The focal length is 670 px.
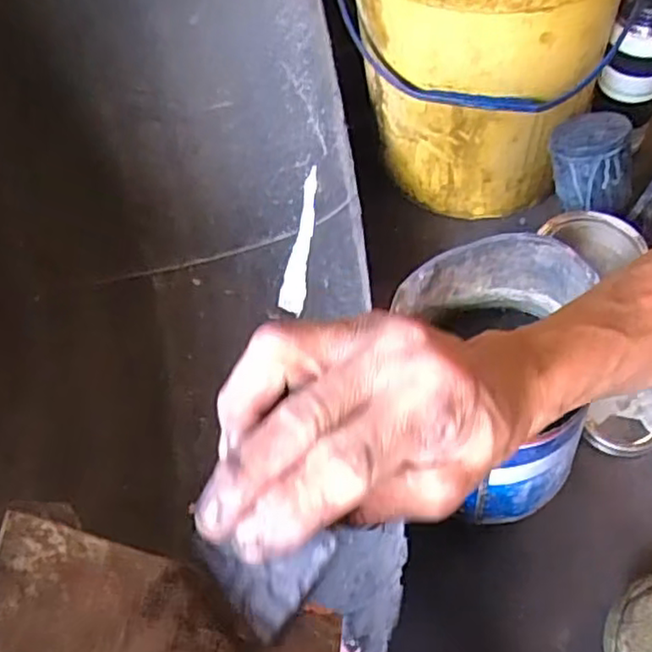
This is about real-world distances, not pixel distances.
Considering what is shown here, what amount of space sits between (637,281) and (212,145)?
50.9 centimetres

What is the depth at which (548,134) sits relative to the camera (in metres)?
0.670

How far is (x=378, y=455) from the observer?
214 millimetres

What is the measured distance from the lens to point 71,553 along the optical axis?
224 mm

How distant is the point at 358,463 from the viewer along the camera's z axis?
0.213 metres

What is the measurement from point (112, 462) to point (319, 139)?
377mm

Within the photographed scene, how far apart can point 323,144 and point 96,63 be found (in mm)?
225

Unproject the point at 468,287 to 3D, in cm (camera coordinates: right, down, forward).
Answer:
(11.9, -3.2, 54.6)

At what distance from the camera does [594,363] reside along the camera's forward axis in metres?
0.294

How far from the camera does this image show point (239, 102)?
71.7cm

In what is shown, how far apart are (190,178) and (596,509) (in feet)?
1.713

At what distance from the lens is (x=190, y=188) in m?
0.732

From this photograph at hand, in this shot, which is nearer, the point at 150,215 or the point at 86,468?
the point at 86,468

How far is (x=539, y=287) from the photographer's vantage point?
1.768 ft

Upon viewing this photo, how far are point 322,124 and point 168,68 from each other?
16.2 cm

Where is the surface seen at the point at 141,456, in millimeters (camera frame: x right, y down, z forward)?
(-174, 126, 664)

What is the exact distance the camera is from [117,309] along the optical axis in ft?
2.316

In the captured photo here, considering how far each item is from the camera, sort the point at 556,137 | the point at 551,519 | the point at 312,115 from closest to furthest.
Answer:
the point at 551,519 < the point at 556,137 < the point at 312,115

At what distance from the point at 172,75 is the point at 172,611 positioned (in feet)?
1.987

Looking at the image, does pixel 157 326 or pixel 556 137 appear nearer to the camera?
pixel 556 137

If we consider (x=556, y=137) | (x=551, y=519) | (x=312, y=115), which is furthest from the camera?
(x=312, y=115)

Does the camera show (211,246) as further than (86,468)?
Yes

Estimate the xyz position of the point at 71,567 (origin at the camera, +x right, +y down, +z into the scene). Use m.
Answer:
(-0.079, 0.076, 0.220)
